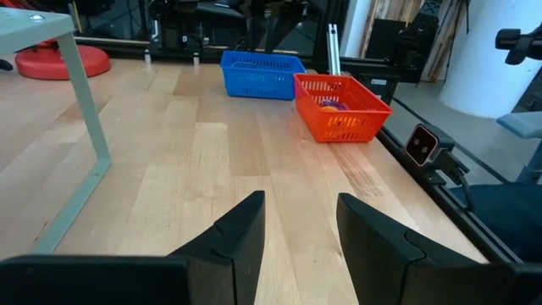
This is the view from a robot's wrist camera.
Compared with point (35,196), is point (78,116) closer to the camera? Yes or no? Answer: no
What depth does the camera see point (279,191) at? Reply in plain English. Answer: Point (279,191) sits about 30 centimeters away.
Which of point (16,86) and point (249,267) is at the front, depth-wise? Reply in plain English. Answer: Point (249,267) is closest.
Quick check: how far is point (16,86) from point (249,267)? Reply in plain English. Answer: I'd say 58 centimeters.
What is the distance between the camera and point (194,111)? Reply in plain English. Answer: The depth is 44 centimeters.
